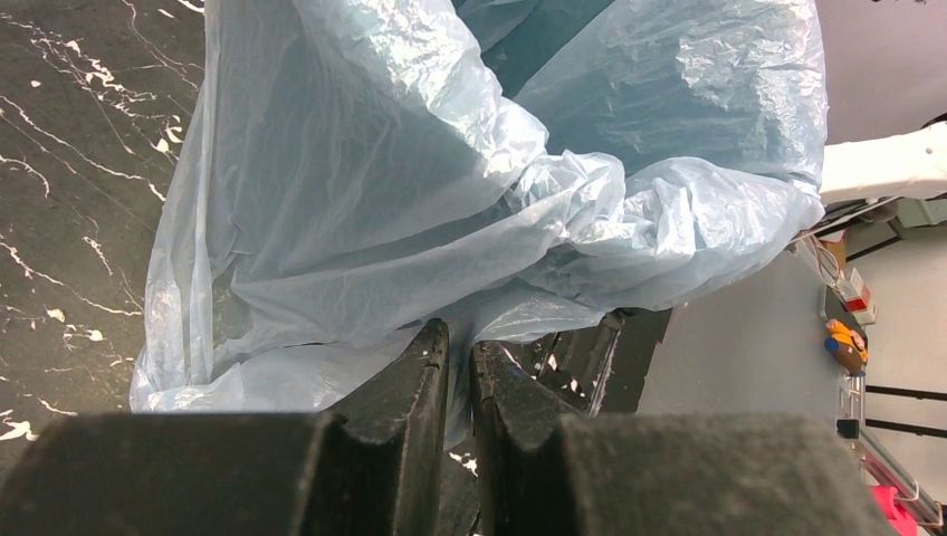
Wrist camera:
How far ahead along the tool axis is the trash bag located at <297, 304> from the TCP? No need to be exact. 1 inch
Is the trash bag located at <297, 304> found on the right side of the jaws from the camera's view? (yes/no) no
